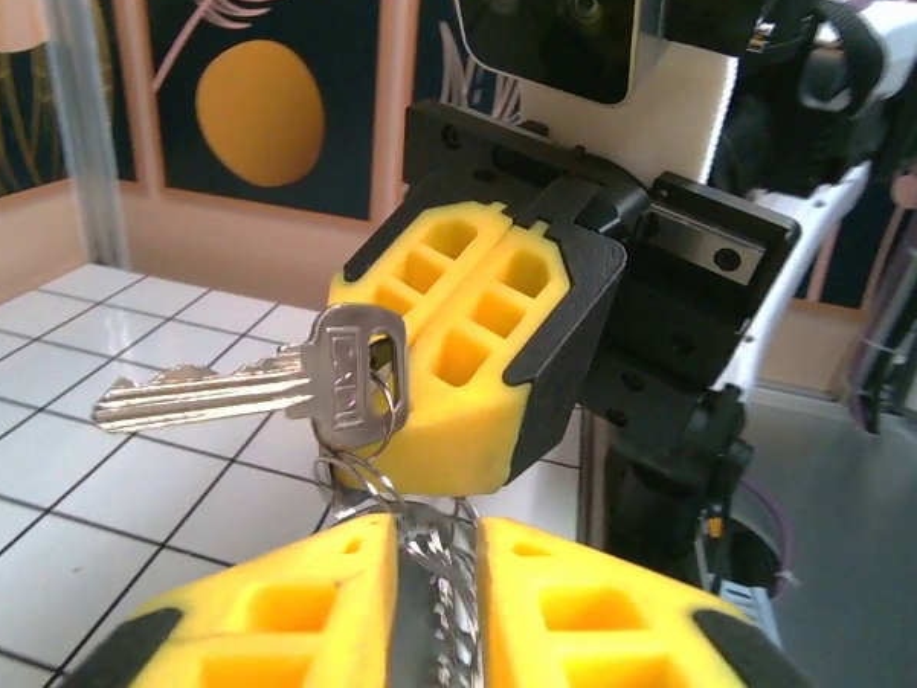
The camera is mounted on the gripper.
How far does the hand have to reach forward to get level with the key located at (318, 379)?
26 millimetres
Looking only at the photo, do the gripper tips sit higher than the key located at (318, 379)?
No
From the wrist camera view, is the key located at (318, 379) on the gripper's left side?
Yes
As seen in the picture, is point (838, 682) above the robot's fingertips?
No
